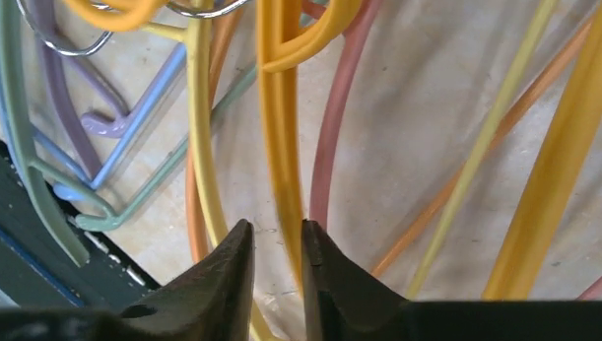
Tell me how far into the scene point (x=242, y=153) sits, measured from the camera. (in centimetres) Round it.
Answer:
21 cm.
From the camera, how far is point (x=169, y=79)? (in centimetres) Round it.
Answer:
20 cm.
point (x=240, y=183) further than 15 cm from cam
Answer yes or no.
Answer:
Yes.
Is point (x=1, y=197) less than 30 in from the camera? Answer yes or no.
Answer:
Yes.
